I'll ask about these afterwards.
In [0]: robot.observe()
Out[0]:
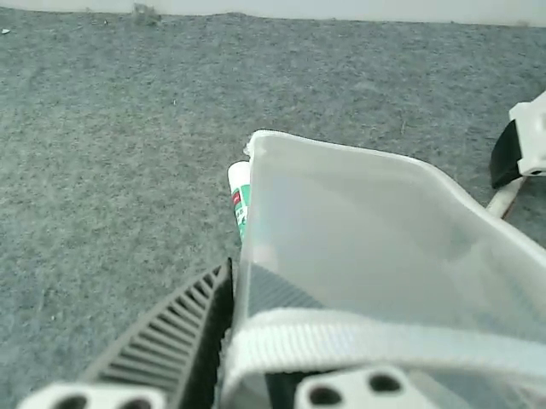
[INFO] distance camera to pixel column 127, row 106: 36.7 centimetres.
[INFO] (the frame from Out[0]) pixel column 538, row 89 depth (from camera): 36.8 centimetres.
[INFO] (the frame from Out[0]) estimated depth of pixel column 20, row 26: 48.0 centimetres.
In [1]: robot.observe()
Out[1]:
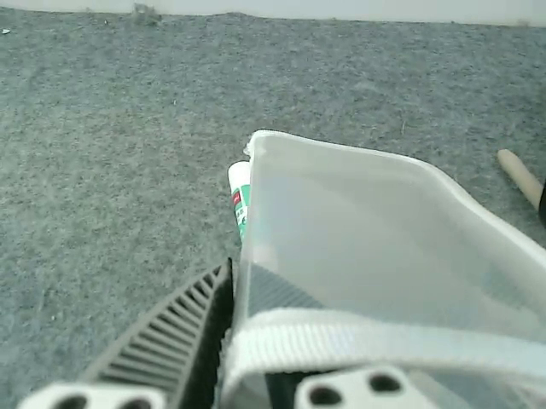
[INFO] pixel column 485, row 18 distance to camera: 46.5 centimetres.
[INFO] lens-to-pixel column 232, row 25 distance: 46.5 centimetres.
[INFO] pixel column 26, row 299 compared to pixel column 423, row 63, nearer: Pixel column 26, row 299.
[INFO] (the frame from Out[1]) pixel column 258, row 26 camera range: 46.4 centimetres.
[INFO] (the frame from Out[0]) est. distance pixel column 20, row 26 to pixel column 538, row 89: 59.3 centimetres.
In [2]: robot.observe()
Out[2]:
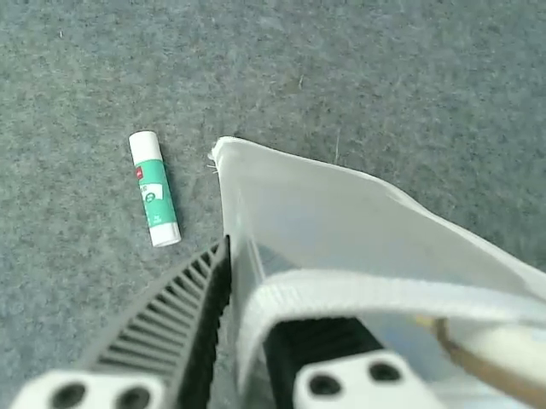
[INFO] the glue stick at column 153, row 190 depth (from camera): 27.3 centimetres.
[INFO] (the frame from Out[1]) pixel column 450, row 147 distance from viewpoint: 31.8 centimetres.
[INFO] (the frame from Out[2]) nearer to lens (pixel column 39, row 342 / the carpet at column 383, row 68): Pixel column 39, row 342.
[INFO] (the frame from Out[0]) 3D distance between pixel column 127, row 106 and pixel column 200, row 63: 9.6 centimetres.
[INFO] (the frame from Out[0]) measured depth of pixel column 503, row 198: 27.9 centimetres.
